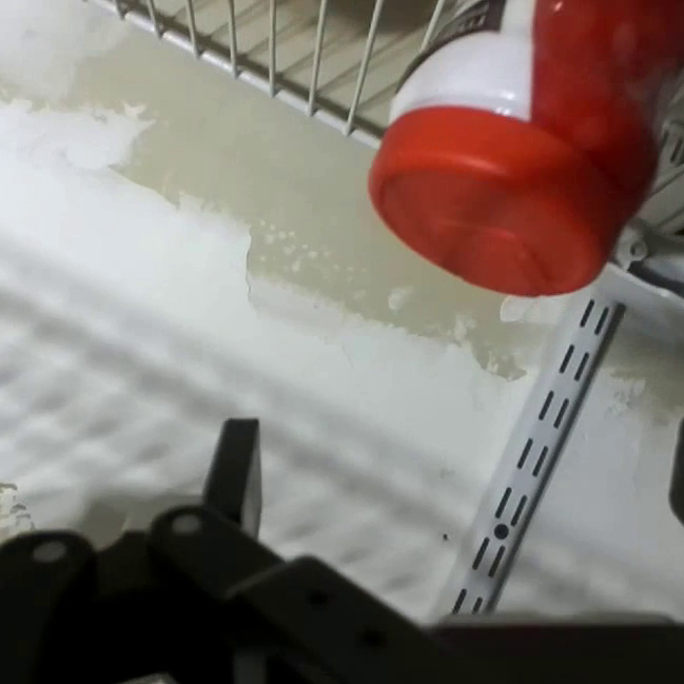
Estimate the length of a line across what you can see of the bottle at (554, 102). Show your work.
Real size ≈ 5.8 cm
Edge pixels: (426, 48), (658, 146)
Size in pixels = √((658 − 426)² + (146 − 48)²) = 252 px
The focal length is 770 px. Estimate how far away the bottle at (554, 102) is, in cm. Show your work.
Distance from the camera = focal length × real size / size in pixels = 770 × 5.8 / 252 = 17.7 cm
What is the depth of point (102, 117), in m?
0.476
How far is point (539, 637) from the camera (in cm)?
9.4
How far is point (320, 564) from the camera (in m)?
0.099
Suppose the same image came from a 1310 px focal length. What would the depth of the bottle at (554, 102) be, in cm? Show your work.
Distance from the camera = focal length × real size / size in pixels = 1310 × 5.8 / 252 = 30.2 cm
